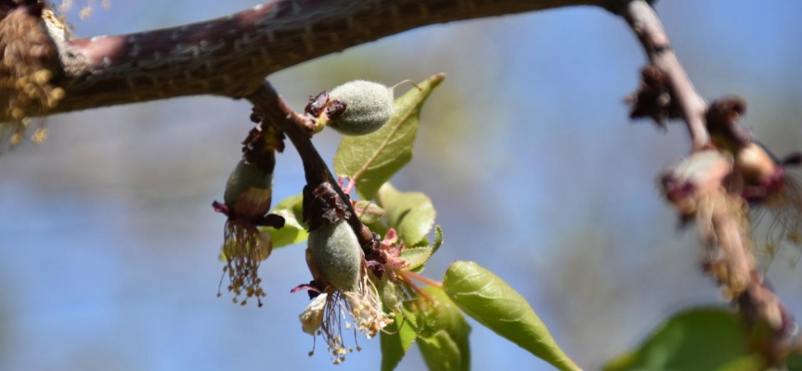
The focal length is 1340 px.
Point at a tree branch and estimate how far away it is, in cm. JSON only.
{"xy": [304, 150], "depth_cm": 22.4}
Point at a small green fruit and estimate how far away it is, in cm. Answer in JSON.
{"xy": [336, 256], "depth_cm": 22.1}
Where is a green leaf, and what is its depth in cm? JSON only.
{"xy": [384, 144], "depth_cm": 25.3}
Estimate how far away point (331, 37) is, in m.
0.217
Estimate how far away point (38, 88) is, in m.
0.218
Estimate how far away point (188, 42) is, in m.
0.218
